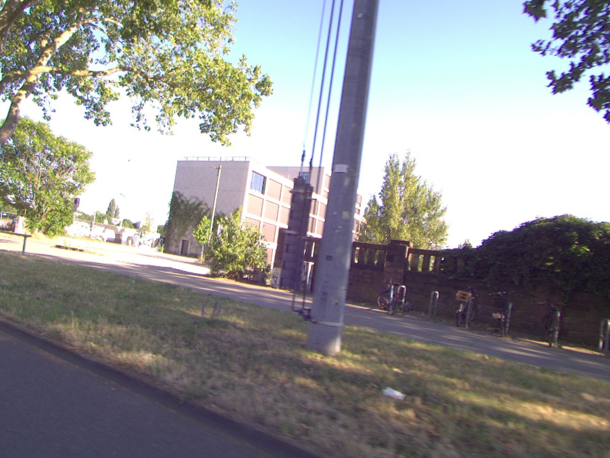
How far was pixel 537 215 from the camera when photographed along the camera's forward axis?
1271 cm

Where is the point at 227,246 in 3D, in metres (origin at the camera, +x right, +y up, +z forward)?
(-3.27, -0.70, 16.91)

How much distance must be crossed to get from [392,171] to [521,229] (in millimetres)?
15081

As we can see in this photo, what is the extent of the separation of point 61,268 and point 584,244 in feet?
50.3

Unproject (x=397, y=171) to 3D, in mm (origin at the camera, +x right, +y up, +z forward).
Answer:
(6212, 3687, 28043)

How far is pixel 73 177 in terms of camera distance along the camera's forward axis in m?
32.7

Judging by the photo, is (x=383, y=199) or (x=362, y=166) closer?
(x=362, y=166)

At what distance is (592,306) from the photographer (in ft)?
39.9

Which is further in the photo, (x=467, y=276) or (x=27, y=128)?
(x=27, y=128)

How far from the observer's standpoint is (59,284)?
841cm

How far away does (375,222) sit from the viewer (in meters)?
26.9

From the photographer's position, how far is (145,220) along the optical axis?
193ft

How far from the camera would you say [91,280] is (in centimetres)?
1001

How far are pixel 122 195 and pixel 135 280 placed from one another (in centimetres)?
5115

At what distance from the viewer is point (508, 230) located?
13.5 m

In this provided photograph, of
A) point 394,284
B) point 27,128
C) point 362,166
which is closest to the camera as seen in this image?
point 362,166

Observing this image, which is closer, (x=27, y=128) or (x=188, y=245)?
(x=27, y=128)

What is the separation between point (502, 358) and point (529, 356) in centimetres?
133

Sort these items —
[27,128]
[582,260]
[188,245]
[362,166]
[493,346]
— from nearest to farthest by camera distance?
[362,166] < [493,346] < [582,260] < [27,128] < [188,245]

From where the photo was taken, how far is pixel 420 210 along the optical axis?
2822 cm

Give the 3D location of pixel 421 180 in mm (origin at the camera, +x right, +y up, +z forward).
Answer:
(7608, 3047, 27424)

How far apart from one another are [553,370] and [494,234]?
6.82 metres

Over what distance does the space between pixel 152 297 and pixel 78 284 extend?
181cm
